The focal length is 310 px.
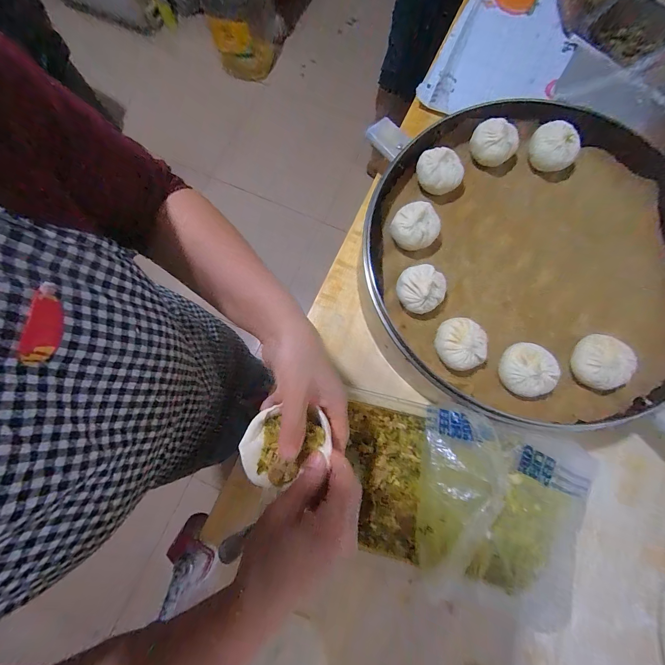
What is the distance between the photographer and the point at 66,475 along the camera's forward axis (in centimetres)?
17.9

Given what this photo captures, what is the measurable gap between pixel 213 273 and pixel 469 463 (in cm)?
30.7

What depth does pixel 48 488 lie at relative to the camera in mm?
170

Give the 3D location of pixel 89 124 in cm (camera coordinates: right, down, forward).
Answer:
(-19.4, -16.6, 24.5)

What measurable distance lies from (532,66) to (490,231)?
0.352 meters

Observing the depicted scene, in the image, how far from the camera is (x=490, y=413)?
13.55 inches

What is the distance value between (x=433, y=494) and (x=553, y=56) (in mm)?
716

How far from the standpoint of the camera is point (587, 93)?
1.590ft

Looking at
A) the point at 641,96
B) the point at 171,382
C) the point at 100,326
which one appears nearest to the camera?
the point at 100,326

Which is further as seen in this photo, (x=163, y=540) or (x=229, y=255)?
(x=163, y=540)

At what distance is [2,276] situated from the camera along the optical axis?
0.518ft

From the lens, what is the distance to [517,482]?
1.055 ft

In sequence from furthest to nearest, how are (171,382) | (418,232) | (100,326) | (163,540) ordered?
(163,540), (418,232), (171,382), (100,326)

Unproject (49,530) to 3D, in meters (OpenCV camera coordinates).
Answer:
(-0.169, 0.119, 0.185)

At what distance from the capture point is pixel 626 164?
1.396 feet

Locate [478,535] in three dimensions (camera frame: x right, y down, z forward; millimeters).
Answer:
(147, 205, 312)

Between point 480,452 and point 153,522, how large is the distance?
78.9 centimetres

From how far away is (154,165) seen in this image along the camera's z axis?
0.278 meters

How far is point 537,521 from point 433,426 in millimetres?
136

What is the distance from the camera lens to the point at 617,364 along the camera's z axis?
1.136ft

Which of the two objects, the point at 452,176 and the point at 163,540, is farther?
the point at 163,540

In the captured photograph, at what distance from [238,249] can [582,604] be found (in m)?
0.572

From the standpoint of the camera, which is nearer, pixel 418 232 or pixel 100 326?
pixel 100 326
